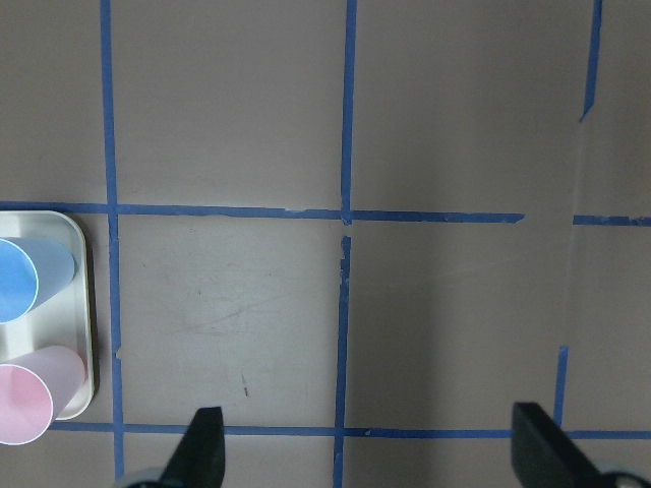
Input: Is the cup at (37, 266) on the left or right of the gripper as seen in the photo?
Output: Left.
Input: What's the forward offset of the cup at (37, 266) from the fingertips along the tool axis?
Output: About 249 millimeters.
